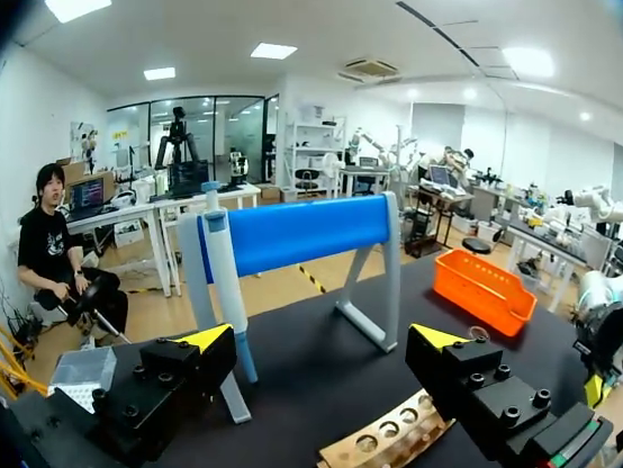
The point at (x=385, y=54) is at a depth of 106 inches.
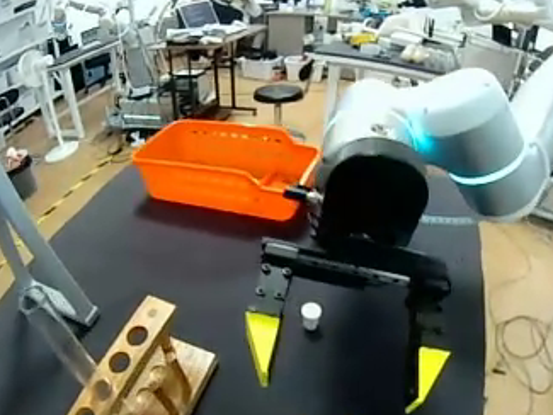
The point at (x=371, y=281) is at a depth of 10 inches.
